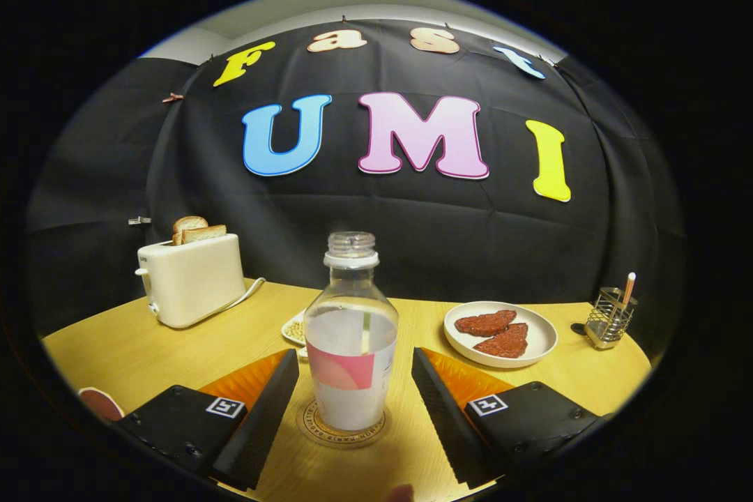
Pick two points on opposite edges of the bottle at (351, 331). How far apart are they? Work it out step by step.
True size ≈ 5.3 cm
Edges: (303, 328), (397, 335)
Size in the image = √((397 - 303)² + (335 - 328)²) = 94 px
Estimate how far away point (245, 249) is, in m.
0.67
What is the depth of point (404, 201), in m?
0.54
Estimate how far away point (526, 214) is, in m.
0.47
